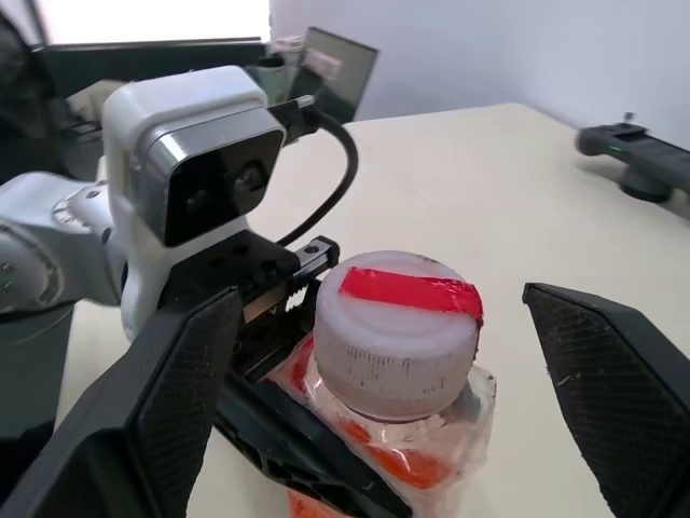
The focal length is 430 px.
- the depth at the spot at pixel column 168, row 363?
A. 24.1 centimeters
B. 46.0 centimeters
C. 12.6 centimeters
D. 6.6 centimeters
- D
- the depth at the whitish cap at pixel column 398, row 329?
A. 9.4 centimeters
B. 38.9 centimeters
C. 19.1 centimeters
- A
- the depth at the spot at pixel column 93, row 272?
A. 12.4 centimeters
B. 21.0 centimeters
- B
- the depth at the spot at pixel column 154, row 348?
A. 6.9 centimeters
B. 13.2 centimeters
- A
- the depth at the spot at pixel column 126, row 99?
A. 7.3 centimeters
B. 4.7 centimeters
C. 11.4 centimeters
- C
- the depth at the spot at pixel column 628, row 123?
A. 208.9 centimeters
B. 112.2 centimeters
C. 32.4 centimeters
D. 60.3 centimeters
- D
